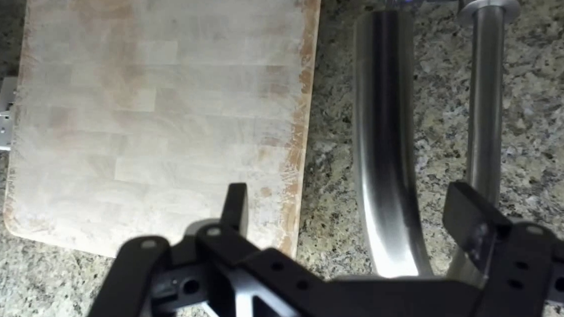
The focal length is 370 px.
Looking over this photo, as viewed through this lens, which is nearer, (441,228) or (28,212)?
(441,228)

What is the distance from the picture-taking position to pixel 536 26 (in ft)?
1.16

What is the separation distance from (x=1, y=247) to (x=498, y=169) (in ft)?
1.97

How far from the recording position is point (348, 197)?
1.215 ft

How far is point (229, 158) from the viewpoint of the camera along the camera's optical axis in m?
0.36

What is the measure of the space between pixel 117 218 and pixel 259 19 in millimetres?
258

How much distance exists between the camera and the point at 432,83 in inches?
14.64

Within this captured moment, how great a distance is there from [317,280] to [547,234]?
0.08 metres

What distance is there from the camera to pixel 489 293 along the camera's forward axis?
8.1cm

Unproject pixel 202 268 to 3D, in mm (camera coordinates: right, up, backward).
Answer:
(-24, -34, -111)

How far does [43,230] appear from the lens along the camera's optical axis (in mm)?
433

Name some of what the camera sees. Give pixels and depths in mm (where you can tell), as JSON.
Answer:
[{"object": "curved steel faucet spout", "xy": [386, 145]}, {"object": "wooden cutting board", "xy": [167, 104], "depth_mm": 385}]

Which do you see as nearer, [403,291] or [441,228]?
[403,291]

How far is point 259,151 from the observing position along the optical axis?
349 mm

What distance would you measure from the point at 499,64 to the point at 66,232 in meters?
0.47

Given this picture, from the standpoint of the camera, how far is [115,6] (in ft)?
1.36

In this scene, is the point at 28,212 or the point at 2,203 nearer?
the point at 28,212

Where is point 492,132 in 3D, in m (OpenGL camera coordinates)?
(0.166, 0.020, -0.292)
